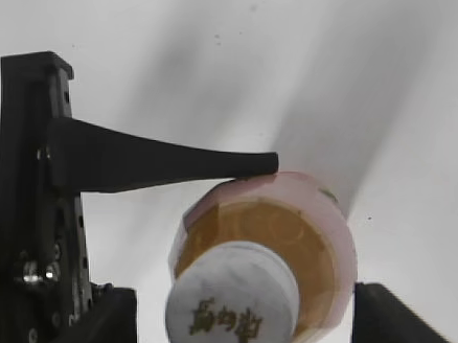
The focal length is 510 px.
Relative to where the jaws point in the wrist view, the white cap is 7 mm up.
The bottle sits 16 mm from the gripper's fingertips.
